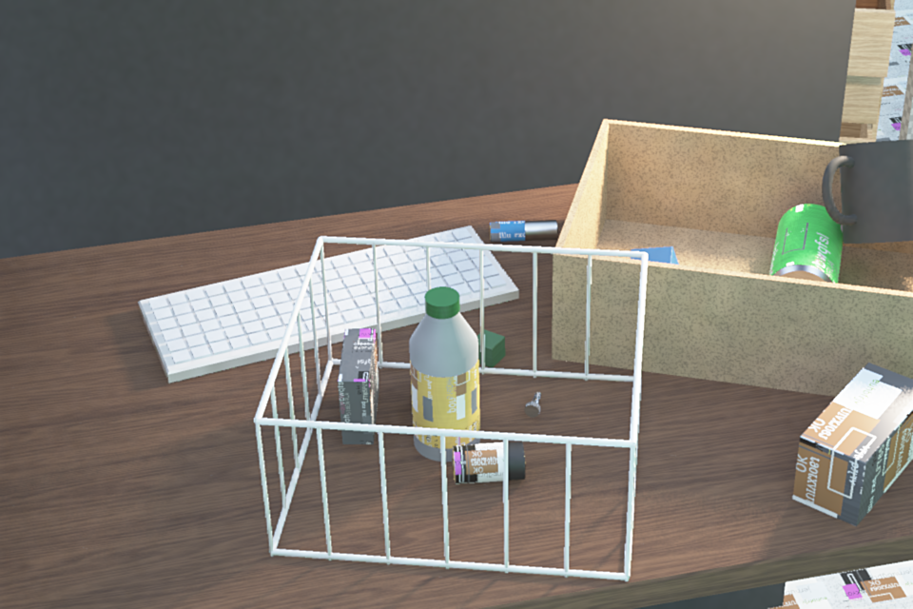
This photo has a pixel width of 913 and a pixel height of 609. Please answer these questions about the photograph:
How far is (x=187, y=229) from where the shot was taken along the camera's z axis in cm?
201.7

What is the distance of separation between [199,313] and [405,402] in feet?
0.793

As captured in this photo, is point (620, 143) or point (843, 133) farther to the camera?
point (843, 133)

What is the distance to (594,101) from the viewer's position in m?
2.035

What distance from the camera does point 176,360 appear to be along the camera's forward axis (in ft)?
5.280

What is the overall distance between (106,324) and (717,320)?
0.602 meters

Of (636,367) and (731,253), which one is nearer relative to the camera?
(636,367)

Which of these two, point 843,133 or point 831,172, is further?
point 843,133

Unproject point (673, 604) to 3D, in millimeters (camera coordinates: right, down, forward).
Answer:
(327, 451, 2557)

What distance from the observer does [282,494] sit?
1441mm

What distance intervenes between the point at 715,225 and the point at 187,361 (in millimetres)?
575

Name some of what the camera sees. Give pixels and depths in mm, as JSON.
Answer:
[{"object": "mug", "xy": [872, 191], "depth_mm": 1638}, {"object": "keyboard", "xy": [268, 298], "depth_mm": 1696}]

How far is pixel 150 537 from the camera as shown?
1.434 meters

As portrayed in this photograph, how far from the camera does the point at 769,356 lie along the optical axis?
1561 mm

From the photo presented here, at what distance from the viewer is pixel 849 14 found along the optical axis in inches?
80.36

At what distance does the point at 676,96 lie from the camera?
205.5 centimetres

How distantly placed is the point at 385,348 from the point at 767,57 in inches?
27.21

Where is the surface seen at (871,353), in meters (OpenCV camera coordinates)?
(0.374, 0.044, 1.532)
